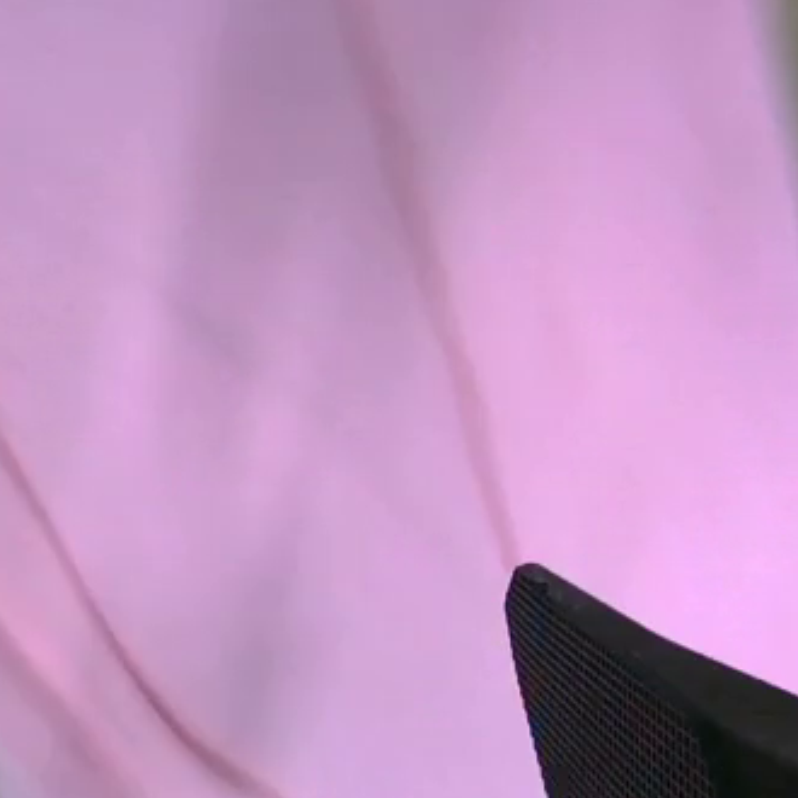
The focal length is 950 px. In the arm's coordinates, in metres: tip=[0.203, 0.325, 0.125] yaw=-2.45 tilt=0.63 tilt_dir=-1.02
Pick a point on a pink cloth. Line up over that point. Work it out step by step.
Pink cloth: at (284, 361)
Spot straight below the gripper: (200, 438)
Gap right in the image ≈ 0.022 m
Gap up in the image ≈ 0.020 m
Image right, in the arm's axes = (cos(yaw), sin(yaw)) = (cos(-2.45), sin(-2.45)) = (-0.770, -0.638)
Image up, in the arm's axes = (-sin(yaw), cos(yaw)) = (0.638, -0.770)
Move = gap right × image right + gap up × image up = 0.022 × (-0.770, -0.638) + 0.020 × (0.638, -0.770) = (-0.004, -0.029) m
New position = tip + move = (0.203, 0.325) + (-0.004, -0.029) = (0.199, 0.296) m
Length of the move = √((-0.004)² + (-0.029)²) = 0.029 m
Lined up before the move (within 0.02 m)? 0.029 ≥ 0.02, so no
